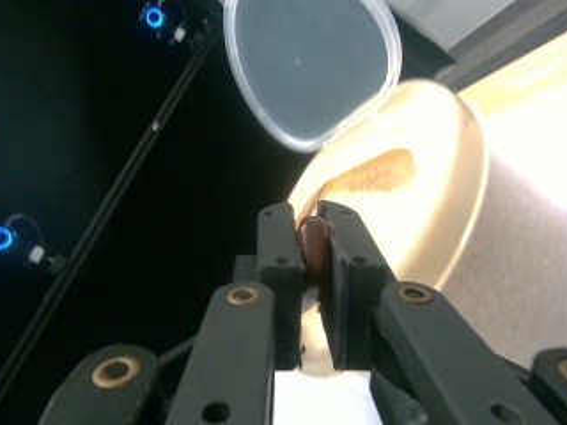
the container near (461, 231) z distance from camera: 171mm
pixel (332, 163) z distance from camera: 308mm
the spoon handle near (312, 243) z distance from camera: 96mm
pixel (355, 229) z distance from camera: 95mm
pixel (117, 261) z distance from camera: 1134mm
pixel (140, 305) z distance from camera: 1144mm
